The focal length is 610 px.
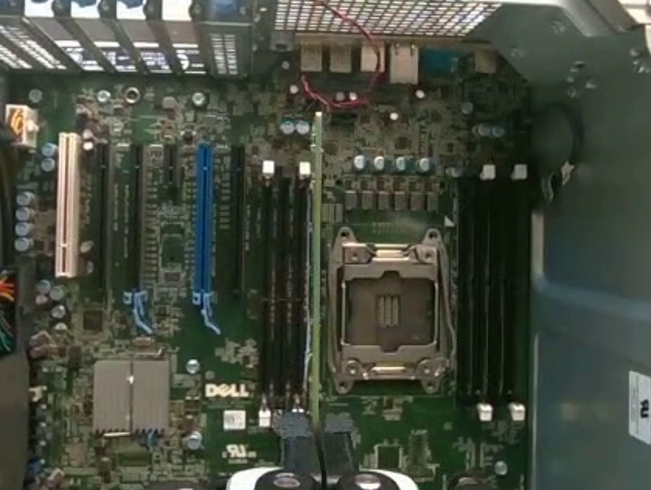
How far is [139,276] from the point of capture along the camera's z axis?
0.365 metres

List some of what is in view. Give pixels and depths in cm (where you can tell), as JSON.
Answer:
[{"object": "processor socket", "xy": [384, 315], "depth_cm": 38.9}, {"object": "ram", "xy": [317, 260]}]

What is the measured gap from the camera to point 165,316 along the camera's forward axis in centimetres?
37.4

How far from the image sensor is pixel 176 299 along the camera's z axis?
14.76 inches

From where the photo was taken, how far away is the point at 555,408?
1.230 feet

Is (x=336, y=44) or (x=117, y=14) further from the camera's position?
(x=336, y=44)

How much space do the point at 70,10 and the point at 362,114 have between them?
0.188m

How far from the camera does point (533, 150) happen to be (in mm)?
395

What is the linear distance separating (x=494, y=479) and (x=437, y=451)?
42 mm

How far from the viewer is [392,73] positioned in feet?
1.169

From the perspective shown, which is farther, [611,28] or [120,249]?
[120,249]

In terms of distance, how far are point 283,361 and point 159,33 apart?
206 mm

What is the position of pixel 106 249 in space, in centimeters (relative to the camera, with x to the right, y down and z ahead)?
(-13.2, 0.3, 36.1)

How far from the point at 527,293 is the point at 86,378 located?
281mm

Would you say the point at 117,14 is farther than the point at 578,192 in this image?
No

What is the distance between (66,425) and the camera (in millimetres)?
369

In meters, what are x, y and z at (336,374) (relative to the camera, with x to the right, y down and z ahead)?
(0.006, 0.079, 0.386)

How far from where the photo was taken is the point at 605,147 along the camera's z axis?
0.317 meters
